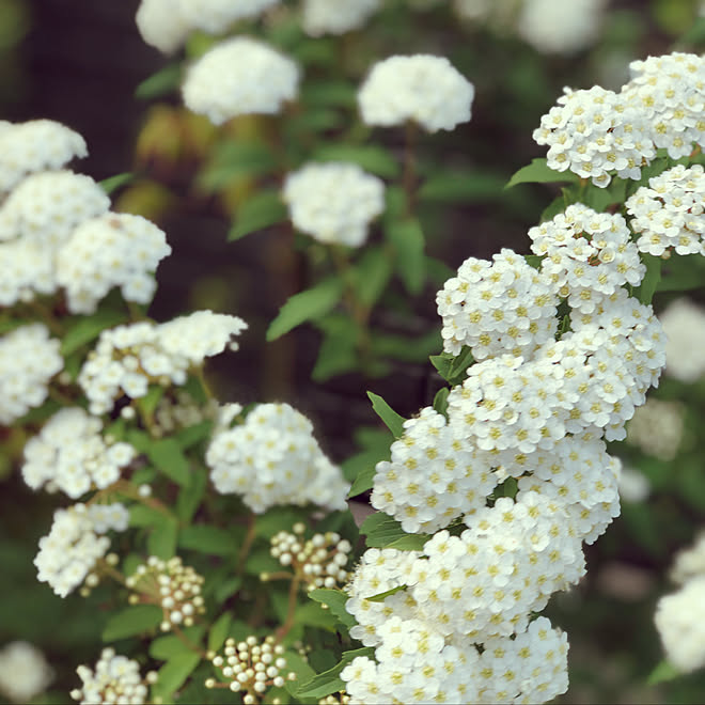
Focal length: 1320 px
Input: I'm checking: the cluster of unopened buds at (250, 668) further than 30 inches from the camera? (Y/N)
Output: N
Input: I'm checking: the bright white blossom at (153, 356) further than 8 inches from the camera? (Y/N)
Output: Y
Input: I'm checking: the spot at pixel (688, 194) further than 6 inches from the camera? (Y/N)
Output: Y
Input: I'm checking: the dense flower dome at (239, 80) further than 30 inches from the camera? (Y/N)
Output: N
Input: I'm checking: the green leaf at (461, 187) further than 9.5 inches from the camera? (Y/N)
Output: Y
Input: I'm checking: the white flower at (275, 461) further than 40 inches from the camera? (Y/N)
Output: N
